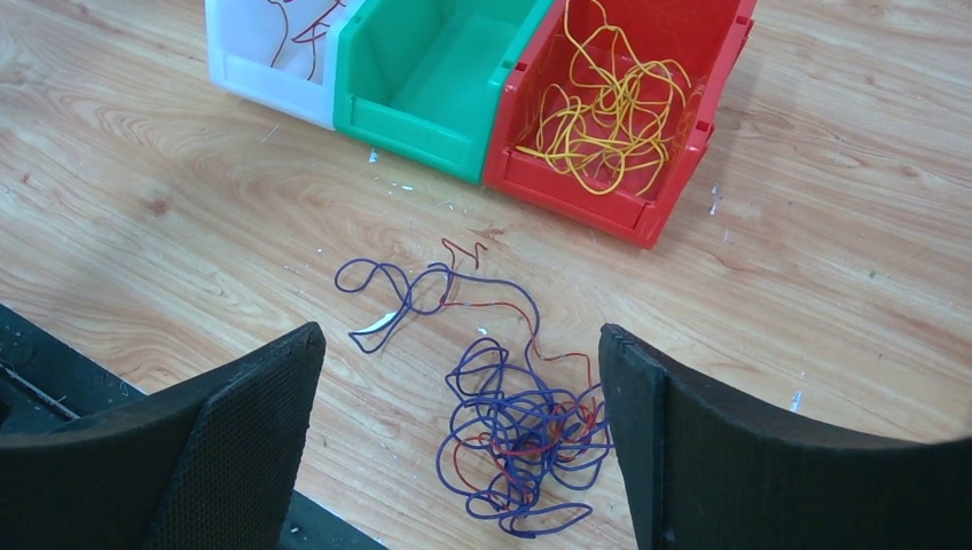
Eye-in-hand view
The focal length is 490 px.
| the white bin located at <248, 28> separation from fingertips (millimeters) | 371 |
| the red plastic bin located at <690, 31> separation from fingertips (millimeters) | 319 |
